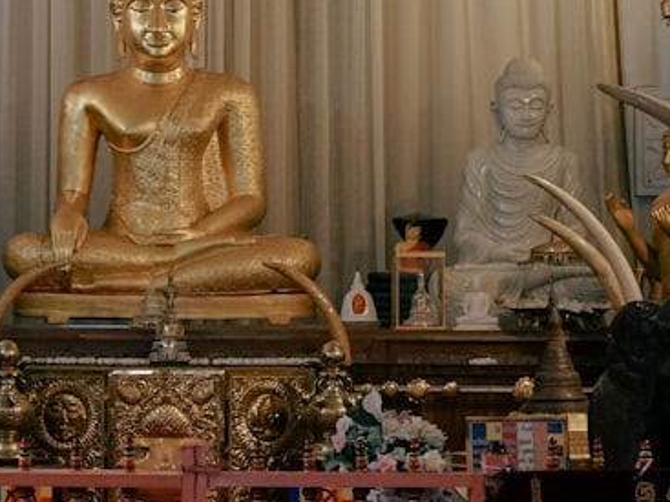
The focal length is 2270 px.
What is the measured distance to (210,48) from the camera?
11658 millimetres

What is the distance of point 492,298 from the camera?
393 inches

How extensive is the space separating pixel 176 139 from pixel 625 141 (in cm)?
261

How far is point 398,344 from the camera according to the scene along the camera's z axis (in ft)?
28.9

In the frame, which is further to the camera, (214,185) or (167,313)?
(214,185)

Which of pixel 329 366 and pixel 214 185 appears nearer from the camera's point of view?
pixel 329 366

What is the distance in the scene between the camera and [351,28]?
11.7 metres

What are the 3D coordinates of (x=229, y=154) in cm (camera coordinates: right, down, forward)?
(-49, -45, 1057)

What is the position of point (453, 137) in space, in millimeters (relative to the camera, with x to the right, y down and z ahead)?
(614, -588, 11810)

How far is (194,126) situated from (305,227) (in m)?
1.43

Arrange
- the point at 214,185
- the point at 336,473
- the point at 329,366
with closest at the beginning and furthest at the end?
the point at 336,473, the point at 329,366, the point at 214,185

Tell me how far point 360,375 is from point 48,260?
1.72m

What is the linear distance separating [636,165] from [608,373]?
546 cm

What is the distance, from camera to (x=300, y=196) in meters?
11.8

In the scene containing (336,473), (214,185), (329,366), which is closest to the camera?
(336,473)

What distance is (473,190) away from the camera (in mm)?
10643

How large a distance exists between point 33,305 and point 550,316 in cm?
222

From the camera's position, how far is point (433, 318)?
9.56 meters

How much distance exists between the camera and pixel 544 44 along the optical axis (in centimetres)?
1183

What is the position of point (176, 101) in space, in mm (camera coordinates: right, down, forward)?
(-740, -698, 10546)

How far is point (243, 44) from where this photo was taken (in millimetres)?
11684

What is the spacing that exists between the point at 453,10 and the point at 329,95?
79cm
